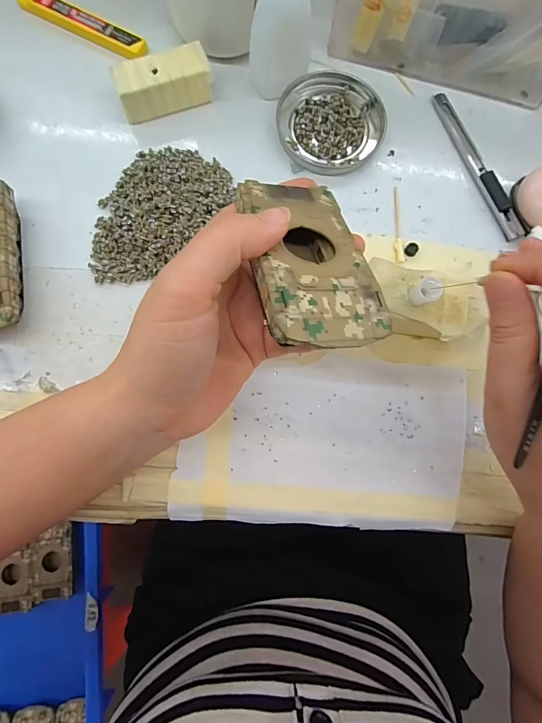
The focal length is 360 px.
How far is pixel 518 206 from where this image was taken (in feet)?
0.856

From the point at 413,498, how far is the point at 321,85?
1.007ft

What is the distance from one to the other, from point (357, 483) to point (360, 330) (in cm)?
13.3

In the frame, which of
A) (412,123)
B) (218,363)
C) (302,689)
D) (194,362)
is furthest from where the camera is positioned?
(412,123)

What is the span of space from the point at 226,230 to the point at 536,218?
24.3cm

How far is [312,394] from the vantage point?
24.0 centimetres

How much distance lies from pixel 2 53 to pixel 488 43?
1.148ft

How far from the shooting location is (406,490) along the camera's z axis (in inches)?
9.17

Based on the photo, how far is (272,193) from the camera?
0.173 meters

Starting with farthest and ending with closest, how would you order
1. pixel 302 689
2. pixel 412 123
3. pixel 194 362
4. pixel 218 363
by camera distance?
pixel 412 123
pixel 302 689
pixel 218 363
pixel 194 362

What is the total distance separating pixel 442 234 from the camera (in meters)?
0.264

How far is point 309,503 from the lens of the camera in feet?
0.764

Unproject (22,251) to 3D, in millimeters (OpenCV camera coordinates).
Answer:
(-171, -75, 246)

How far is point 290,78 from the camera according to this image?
0.849 ft

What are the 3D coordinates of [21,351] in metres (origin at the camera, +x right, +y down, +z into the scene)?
(-0.165, -0.007, 0.236)

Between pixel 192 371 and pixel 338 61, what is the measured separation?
28.7 cm

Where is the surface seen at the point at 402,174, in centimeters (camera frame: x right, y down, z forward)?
(10.0, -14.1, 27.0)

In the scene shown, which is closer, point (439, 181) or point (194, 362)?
point (194, 362)

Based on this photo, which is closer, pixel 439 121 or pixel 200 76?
pixel 200 76

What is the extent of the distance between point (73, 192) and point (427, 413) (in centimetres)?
29.1

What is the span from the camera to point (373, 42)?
0.875ft

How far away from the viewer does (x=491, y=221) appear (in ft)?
0.863
